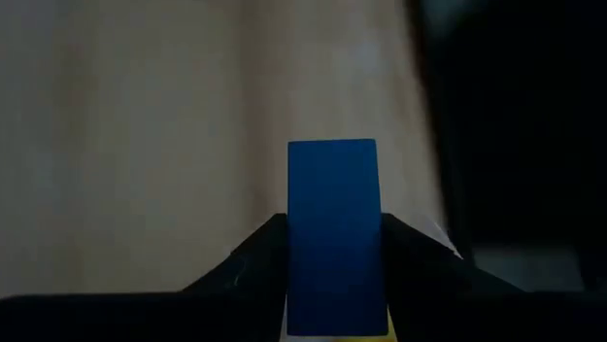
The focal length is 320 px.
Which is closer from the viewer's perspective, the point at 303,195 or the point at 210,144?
the point at 303,195

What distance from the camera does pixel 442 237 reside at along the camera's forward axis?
0.39m

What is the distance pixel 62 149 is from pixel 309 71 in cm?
21.6

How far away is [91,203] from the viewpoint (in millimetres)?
199

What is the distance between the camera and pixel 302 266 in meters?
0.09

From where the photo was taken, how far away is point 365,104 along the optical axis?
0.36 m

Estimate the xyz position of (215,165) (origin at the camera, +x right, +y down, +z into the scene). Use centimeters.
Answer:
(-6.9, -0.4, 24.8)

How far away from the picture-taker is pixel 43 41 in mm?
200

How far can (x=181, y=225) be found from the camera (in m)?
0.23

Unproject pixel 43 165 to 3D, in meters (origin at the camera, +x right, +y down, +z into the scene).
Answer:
(-0.157, -0.003, 0.189)

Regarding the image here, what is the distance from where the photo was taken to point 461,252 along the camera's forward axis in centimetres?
40.6

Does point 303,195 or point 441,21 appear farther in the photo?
point 441,21

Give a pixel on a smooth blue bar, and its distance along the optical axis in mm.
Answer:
[332,230], 93 mm

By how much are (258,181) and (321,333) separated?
188 millimetres

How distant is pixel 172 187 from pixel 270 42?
16.4 centimetres

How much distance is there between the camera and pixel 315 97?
0.32 meters

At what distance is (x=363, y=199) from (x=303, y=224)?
0.02 meters
